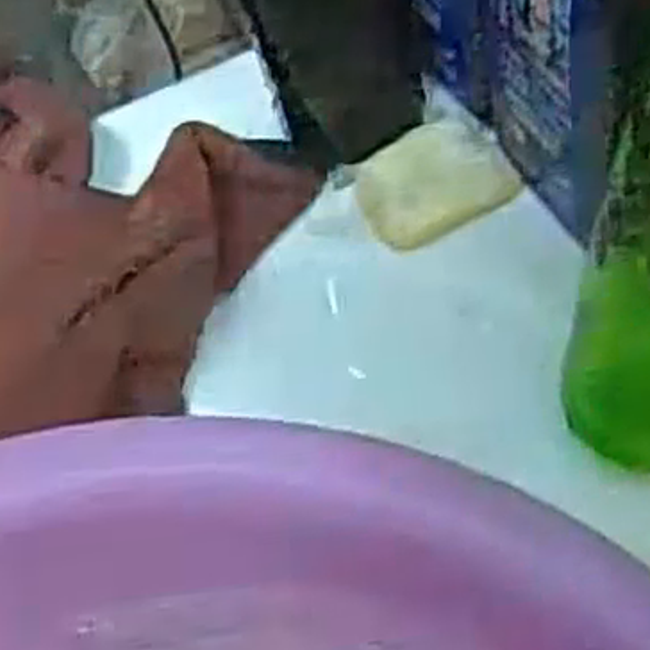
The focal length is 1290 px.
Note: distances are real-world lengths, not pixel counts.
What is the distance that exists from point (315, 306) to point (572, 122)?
100mm

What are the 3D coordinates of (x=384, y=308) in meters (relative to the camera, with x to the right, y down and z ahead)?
(0.018, -0.005, 0.396)

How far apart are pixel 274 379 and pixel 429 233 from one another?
0.215 feet

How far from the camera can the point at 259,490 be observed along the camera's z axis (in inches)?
13.35

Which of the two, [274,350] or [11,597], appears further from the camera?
[274,350]

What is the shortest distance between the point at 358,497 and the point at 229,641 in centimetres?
4.9

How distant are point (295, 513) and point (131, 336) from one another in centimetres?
8.3

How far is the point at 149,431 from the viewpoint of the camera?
1.102 ft

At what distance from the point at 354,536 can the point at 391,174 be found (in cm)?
12.1

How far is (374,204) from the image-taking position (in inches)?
15.90

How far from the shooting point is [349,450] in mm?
340

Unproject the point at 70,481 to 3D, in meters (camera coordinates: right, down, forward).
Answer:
(-0.063, 0.038, 0.332)

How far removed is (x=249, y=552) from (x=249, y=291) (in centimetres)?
9.5

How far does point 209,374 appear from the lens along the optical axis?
15.88 inches

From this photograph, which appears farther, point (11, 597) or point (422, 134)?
point (422, 134)

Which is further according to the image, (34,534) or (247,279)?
(247,279)

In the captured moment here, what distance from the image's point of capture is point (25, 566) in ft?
1.089

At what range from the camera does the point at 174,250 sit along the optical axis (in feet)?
1.248

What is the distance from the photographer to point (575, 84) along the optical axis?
13.71 inches

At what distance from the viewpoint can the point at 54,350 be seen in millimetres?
388

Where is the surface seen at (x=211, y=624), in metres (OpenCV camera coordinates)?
(-0.029, 0.076, 0.342)
